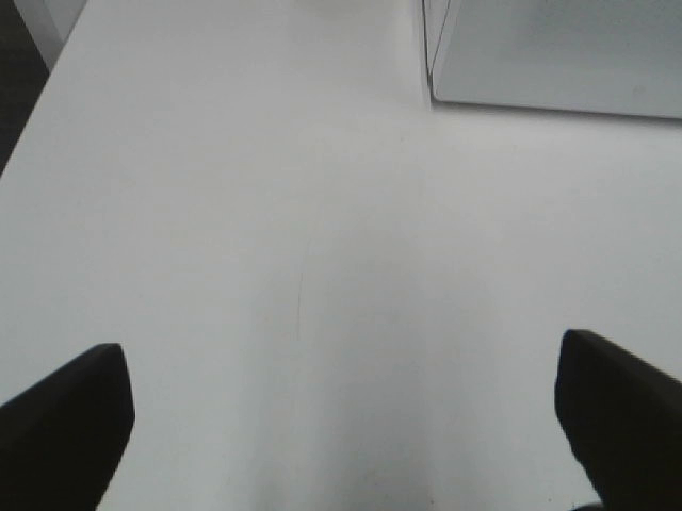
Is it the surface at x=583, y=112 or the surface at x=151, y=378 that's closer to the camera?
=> The surface at x=151, y=378.
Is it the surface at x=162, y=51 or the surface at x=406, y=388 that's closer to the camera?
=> The surface at x=406, y=388.
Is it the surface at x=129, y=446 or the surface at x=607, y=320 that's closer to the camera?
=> The surface at x=129, y=446.
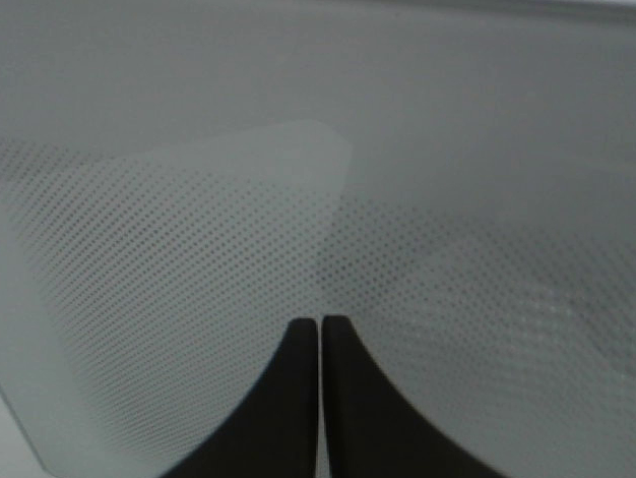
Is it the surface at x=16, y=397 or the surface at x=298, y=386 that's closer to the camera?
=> The surface at x=298, y=386.
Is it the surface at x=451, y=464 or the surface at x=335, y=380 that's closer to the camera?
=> The surface at x=451, y=464.
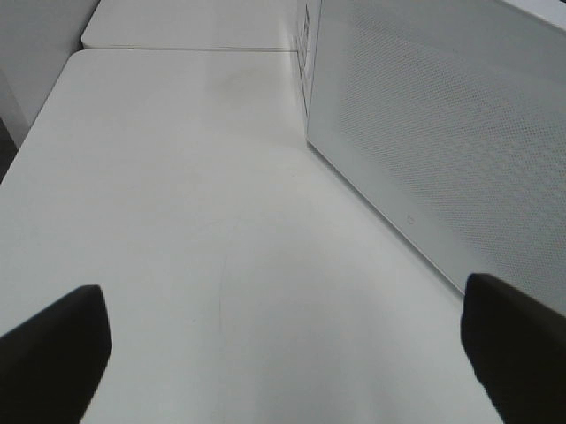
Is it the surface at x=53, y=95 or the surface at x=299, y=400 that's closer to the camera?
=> The surface at x=299, y=400.
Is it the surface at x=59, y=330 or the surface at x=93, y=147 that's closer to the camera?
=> The surface at x=59, y=330.
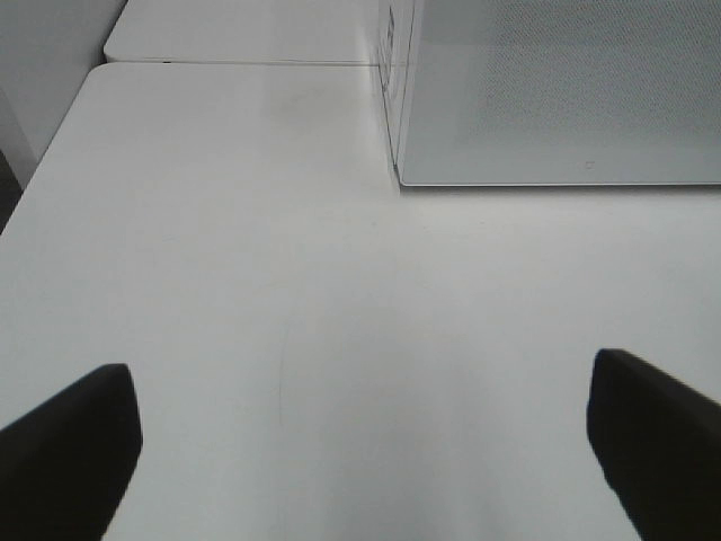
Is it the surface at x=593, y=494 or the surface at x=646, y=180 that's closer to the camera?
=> The surface at x=593, y=494.
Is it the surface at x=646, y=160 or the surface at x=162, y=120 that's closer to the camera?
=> The surface at x=646, y=160.
